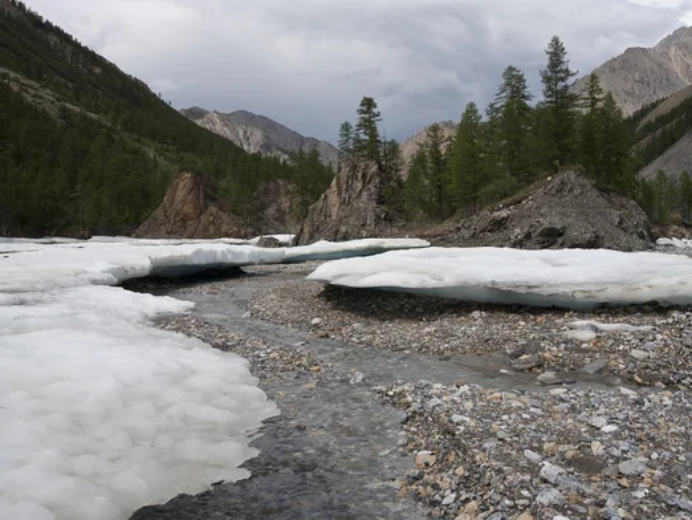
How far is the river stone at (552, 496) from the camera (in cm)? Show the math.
Endpoints: (535, 498), (564, 496)
True size ≈ 26.6 cm
Apparent size = sqrt((564 - 535)^2 + (498 - 496)^2) = 29 px
Focal length ≈ 440 px
Depth = focal length * true size / apparent size = 440 * 26.6 / 29 = 403.6 cm
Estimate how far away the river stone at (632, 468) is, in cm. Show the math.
Endpoints: (618, 471), (645, 464)
True size ≈ 28.5 cm
Apparent size = sqrt((645 - 618)^2 + (471 - 464)^2) = 28 px
Depth = focal length * true size / apparent size = 440 * 28.5 / 28 = 447.9 cm
